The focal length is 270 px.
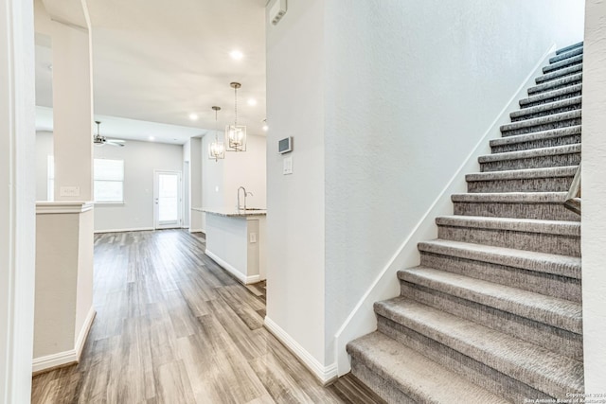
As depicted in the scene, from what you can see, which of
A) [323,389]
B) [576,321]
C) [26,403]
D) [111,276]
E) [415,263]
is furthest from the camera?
[111,276]

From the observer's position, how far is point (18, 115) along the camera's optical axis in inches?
25.3

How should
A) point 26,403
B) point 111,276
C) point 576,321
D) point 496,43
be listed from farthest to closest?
1. point 111,276
2. point 496,43
3. point 576,321
4. point 26,403

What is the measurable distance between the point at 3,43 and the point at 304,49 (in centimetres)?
152

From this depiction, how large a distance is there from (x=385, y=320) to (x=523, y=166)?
1.74 m

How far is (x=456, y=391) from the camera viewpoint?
129 centimetres

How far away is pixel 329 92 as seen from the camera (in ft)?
5.39

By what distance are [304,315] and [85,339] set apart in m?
1.75

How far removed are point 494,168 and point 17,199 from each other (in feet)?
9.90

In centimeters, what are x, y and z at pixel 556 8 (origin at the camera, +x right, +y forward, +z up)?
(325, 351, 248)

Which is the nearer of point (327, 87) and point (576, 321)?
point (576, 321)

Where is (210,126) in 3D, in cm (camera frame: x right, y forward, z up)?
(-201, 595, 165)

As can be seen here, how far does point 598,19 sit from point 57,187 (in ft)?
11.5

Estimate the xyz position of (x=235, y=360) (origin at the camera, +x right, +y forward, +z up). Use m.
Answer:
(-0.46, 1.87, -1.08)

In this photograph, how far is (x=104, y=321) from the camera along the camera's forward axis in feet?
8.05

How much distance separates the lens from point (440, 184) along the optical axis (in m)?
2.27

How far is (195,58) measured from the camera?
3.07m

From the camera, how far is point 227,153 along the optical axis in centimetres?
671

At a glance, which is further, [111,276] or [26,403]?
[111,276]

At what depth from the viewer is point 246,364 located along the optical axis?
1.81 meters

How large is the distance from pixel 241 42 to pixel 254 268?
2.59 meters

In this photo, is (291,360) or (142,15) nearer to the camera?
(291,360)

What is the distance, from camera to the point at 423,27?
2.13 metres
